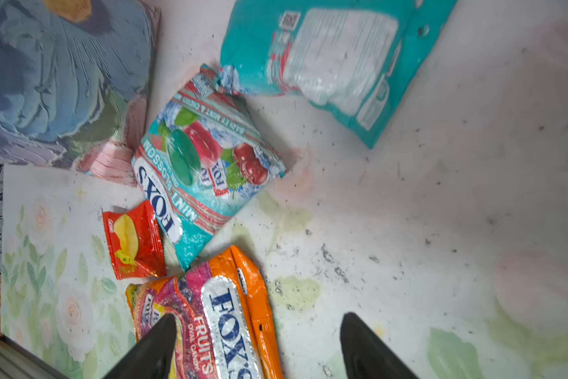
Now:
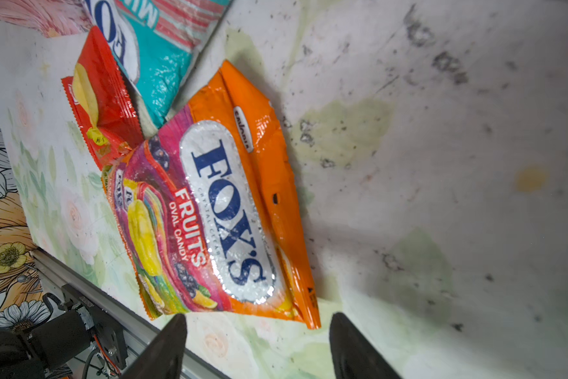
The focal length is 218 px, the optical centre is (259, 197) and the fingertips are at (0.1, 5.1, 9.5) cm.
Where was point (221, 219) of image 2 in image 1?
[226, 340]
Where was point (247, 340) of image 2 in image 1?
out of view
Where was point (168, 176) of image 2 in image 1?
[190, 306]
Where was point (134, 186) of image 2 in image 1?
[162, 309]
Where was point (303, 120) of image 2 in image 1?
[277, 280]
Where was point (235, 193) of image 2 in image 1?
[236, 323]
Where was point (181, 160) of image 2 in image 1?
[201, 298]
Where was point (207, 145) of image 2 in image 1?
[220, 291]
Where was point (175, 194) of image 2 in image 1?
[194, 318]
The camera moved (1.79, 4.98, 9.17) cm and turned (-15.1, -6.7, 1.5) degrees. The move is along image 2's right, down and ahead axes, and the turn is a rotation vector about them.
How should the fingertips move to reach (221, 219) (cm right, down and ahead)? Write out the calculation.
Same point in image 1: (226, 340)
Lens distortion: small, but non-square pixels can throw off triangulation
Estimated depth ≈ 11.7 cm
Right of the camera = (x − centre x) × depth / focal length = (221 − 259) × 11.7 / 218 = -2.0 cm
Down from the camera = (y − centre y) × depth / focal length = (219 − 197) × 11.7 / 218 = 1.2 cm
From the fingertips = (right, down, depth) − fingertips = (-2.0, 1.2, 11.7) − (0.1, 5.1, 9.5) = (-2.1, -3.9, 2.2) cm
Between the fingers? no
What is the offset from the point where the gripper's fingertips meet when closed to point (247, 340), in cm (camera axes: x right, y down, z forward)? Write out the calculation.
Same point in image 1: out of view, so can't triangulate
Estimated depth ≈ 16.3 cm
Right of the camera ≈ -0.8 cm
Down from the camera ≈ 9.9 cm
From the fingertips = (right, down, depth) − fingertips = (-0.8, 9.9, 16.3) − (0.1, 5.1, 9.5) = (-0.9, 4.8, 6.8) cm
Between the fingers? no
